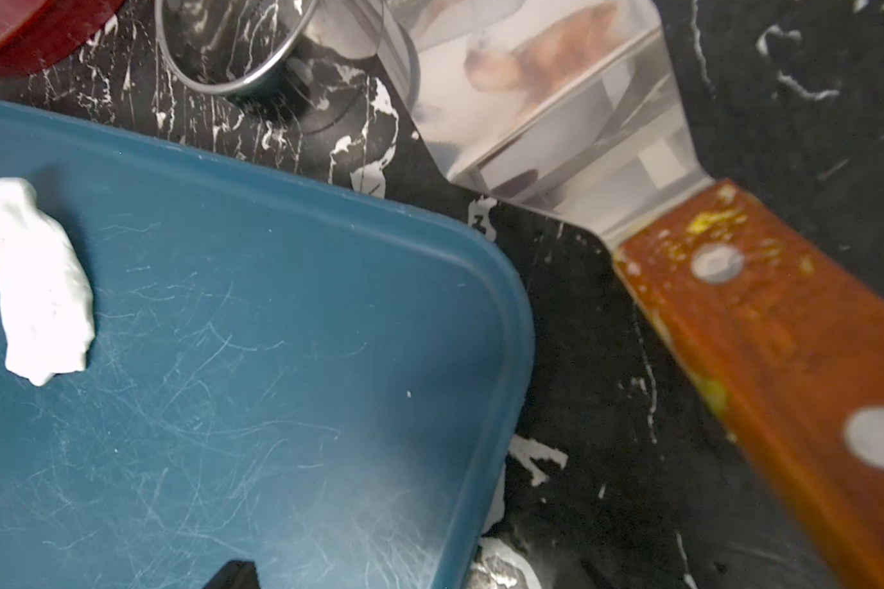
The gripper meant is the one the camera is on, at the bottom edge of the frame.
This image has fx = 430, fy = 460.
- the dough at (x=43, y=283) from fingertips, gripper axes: left 6.8 in / up 0.7 in / forward 5.0 in
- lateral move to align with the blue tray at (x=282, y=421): left 1.8 in
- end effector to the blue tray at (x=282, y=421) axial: 2.5 in
